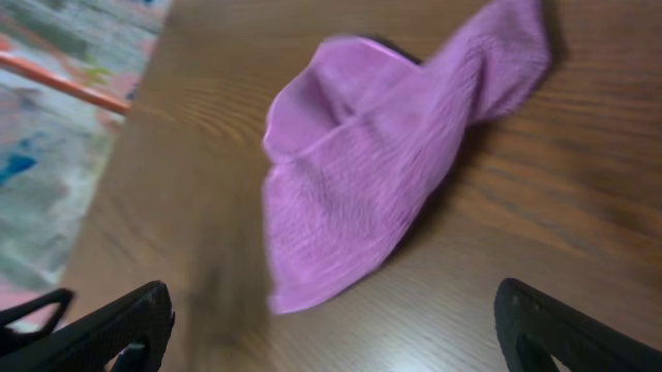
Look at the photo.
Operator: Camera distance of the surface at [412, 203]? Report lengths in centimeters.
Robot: About 22.6 cm.
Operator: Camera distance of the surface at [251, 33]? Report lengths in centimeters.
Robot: About 47.4 cm.
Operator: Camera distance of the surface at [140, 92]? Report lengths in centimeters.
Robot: About 73.9 cm.
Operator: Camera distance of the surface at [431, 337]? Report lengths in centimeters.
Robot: About 21.3 cm.
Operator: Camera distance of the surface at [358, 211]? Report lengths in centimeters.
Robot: About 25.8 cm.
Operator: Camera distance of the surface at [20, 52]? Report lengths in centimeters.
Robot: About 83.1 cm.
